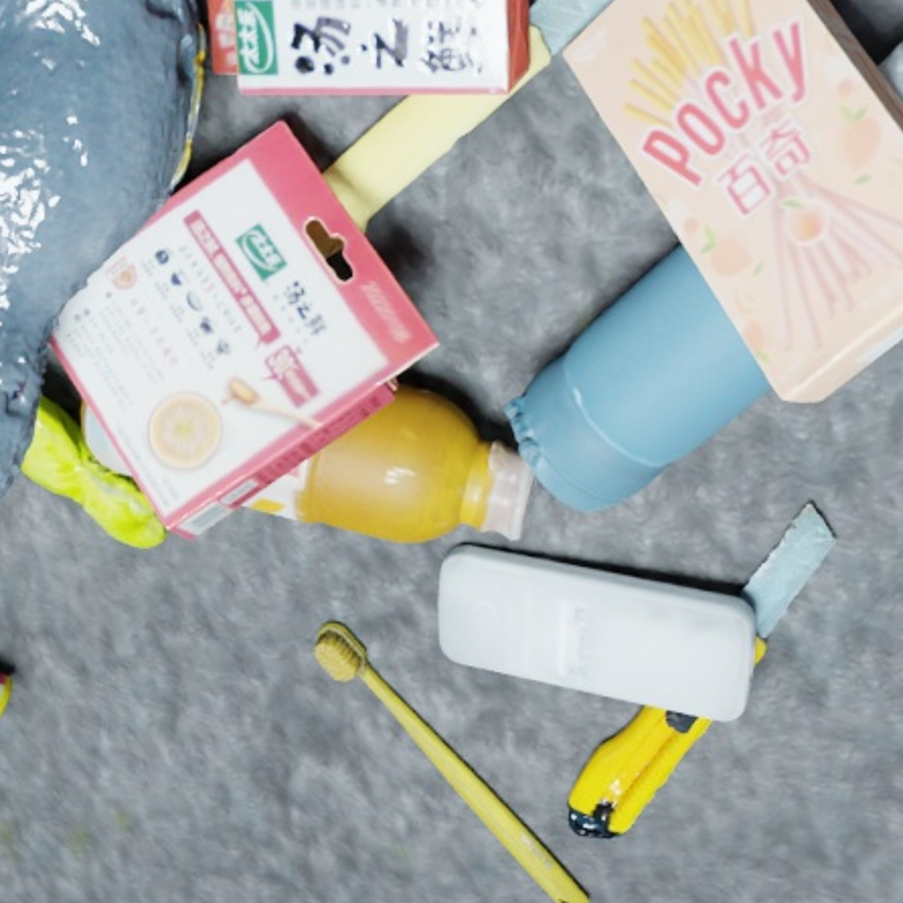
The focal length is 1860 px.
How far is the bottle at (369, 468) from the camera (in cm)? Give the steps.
Opposite edges: (271, 482), (521, 534)
Physical size ~ 10.7 cm
Size in pixels = sqrt((521 - 271)**2 + (534 - 482)**2) = 255 px
Depth = focal length * physical size / size in pixels = 1860 * 10.7 / 255 = 78.0 cm
